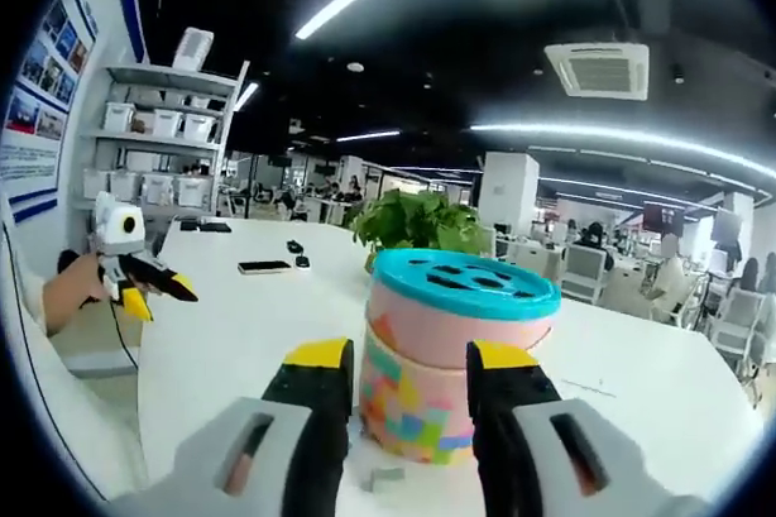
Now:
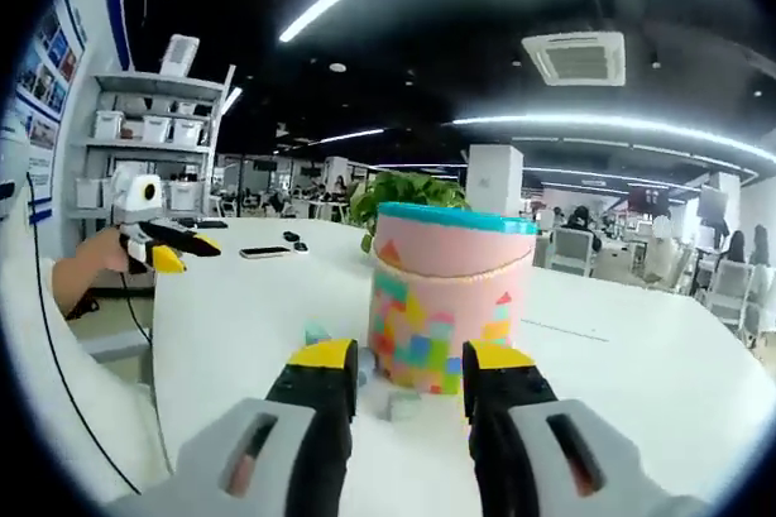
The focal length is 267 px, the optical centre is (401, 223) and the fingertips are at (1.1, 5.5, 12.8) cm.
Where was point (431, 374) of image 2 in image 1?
[422, 449]
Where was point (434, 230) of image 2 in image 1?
[436, 313]
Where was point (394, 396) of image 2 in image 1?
[377, 473]
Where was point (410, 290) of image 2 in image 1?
[403, 372]
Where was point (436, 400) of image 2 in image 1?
[427, 470]
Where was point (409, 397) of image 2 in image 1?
[393, 475]
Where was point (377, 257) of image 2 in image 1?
[370, 326]
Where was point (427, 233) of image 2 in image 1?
[428, 315]
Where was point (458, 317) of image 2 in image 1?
[454, 405]
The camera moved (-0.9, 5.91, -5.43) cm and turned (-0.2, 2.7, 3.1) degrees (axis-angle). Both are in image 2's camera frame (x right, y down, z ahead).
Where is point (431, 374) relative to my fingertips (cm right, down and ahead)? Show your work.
Same point in image 1: (422, 449)
Lens distortion: too large to triangulate
Depth by eye ≈ 24.7 cm
Right of the camera ≈ 3.2 cm
Down from the camera ≈ 15.9 cm
From the fingertips = (right, down, depth) - fingertips = (3.2, 15.9, 24.7) - (1.1, 5.5, 12.8) = (2.1, 10.4, 11.9) cm
Between the fingers? no
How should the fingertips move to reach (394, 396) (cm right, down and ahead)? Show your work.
Same point in image 1: (377, 473)
Lens distortion: too large to triangulate
Depth by eye ≈ 20.5 cm
Right of the camera ≈ -0.6 cm
Down from the camera ≈ 15.7 cm
From the fingertips = (right, down, depth) - fingertips = (-0.6, 15.7, 20.5) - (1.1, 5.5, 12.8) = (-1.7, 10.2, 7.7) cm
Between the fingers? no
